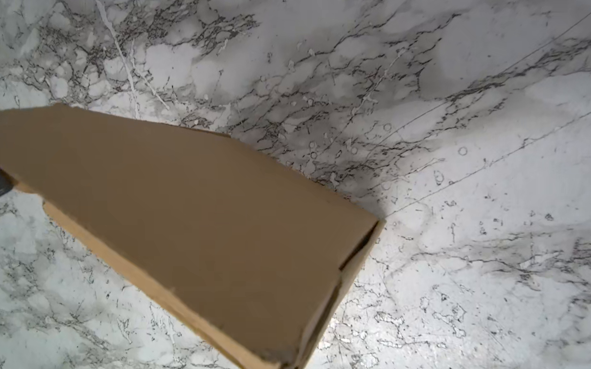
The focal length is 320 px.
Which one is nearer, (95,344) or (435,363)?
(435,363)

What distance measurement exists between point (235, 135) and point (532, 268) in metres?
0.249

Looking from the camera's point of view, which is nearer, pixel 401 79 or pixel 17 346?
pixel 401 79

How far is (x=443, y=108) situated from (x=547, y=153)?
7.0cm

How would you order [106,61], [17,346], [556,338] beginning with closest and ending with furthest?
[556,338], [106,61], [17,346]

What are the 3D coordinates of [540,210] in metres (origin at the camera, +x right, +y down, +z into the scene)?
(0.162, 0.017, 0.221)

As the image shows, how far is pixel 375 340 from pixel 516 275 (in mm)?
110

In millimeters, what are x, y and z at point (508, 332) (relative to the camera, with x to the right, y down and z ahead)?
(149, 98, 227)

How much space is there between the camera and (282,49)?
28.4 centimetres

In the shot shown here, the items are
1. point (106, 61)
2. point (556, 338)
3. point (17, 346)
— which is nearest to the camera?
point (556, 338)

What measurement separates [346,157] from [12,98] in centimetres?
44.5

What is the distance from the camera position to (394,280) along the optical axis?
0.252 meters

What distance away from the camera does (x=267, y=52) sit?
28.8cm

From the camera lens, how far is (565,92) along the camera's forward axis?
218 millimetres

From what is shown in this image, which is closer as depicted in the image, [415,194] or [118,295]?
[415,194]

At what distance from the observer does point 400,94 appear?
25.2 cm

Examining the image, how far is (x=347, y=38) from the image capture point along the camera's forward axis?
26.5 cm

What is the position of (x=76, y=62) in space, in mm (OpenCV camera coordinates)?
(-253, -129, 370)

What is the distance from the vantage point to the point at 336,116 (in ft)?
0.878

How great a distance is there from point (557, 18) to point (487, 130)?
0.071m

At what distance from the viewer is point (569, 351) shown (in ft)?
0.706

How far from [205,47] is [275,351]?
290mm

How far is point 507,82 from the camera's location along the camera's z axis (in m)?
0.229
